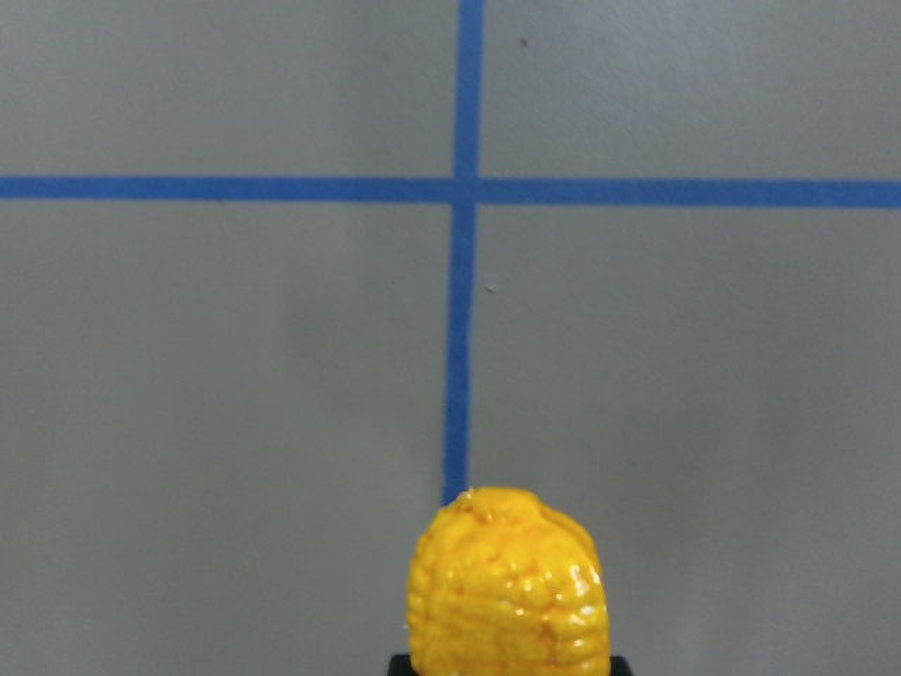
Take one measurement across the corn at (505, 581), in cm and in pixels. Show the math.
Real size ≈ 4.5 cm
Edge pixels: (408, 581), (600, 581)
Size in the image = 600 - 408 = 192 px
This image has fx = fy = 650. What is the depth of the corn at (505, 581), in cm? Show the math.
Distance from the camera = focal length * real size / size in the image = 650 * 4.5 / 192 = 15.2 cm
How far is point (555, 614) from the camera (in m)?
0.14
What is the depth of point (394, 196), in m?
0.26
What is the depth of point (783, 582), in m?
0.24
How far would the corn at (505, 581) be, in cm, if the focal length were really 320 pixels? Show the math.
Distance from the camera = focal length * real size / size in the image = 320 * 4.5 / 192 = 7.5 cm
